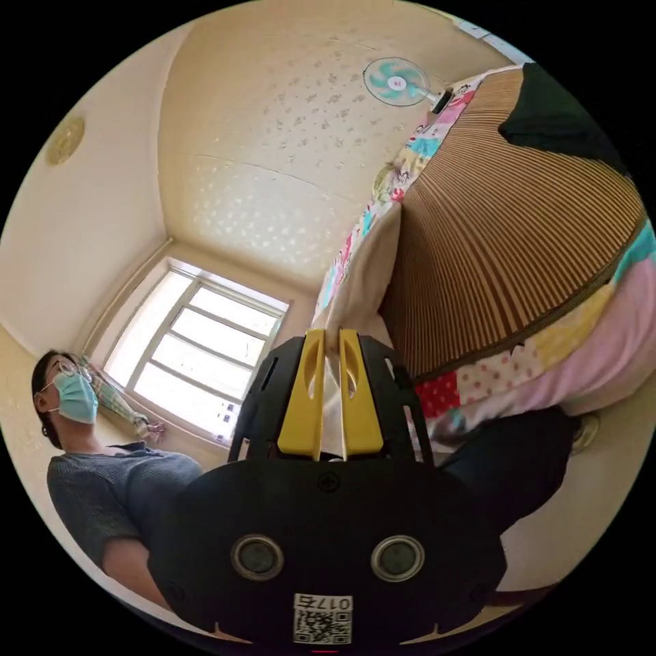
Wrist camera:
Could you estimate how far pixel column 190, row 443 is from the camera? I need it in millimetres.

1538 millimetres.

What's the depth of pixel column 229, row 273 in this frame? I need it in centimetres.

236.6 centimetres.

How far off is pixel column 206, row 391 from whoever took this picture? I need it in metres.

1.920 metres.

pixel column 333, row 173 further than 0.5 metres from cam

Yep.

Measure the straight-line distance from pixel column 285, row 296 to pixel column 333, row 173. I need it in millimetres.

1629 millimetres.

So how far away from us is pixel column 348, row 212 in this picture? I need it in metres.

1.604 metres.

